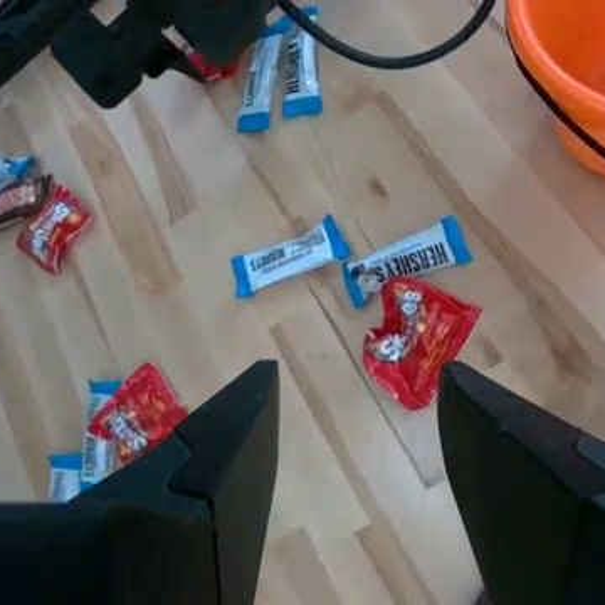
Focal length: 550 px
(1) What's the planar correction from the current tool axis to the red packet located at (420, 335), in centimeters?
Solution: Shift 5 centimeters to the right and 9 centimeters down.
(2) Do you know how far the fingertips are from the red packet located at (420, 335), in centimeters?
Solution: Close to 25 centimeters.
